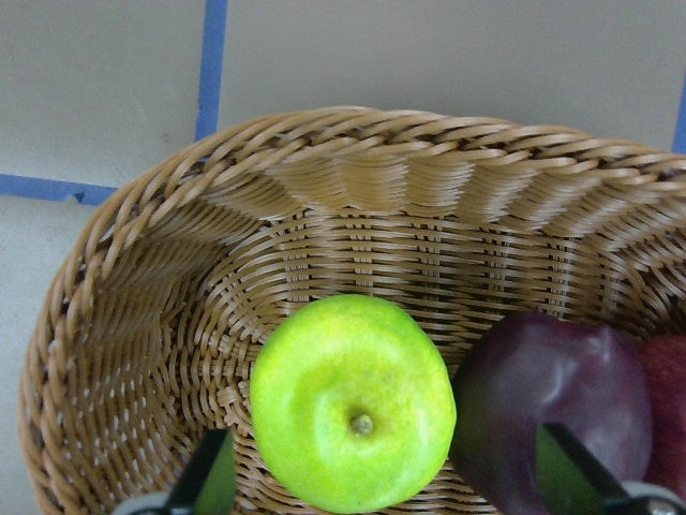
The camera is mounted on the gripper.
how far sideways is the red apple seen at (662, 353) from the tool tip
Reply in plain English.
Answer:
Relative to the jaws, the side-to-side position of the red apple seen at (662, 353) is 12.4 cm right.
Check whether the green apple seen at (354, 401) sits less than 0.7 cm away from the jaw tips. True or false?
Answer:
False
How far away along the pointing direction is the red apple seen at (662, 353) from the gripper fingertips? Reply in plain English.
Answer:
The along-axis distance from the fingertips to the red apple seen at (662, 353) works out to 5.5 cm.
